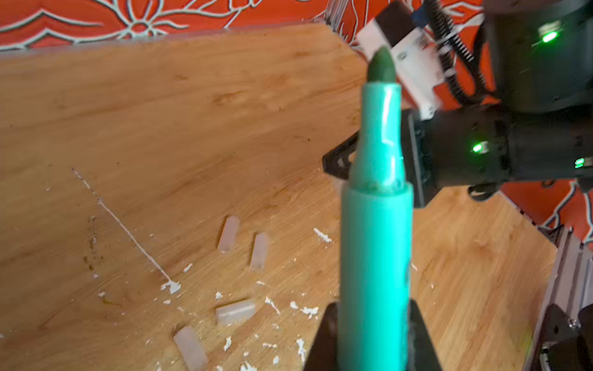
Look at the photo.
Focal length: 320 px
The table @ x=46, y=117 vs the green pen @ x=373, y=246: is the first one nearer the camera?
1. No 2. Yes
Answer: 1
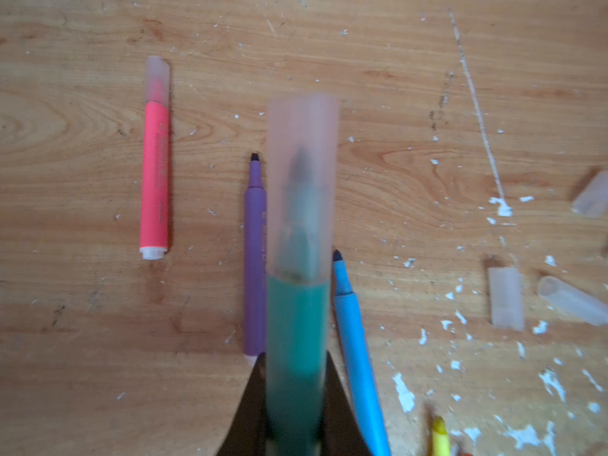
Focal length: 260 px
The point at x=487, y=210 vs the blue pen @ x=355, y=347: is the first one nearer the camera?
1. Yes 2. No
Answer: 2
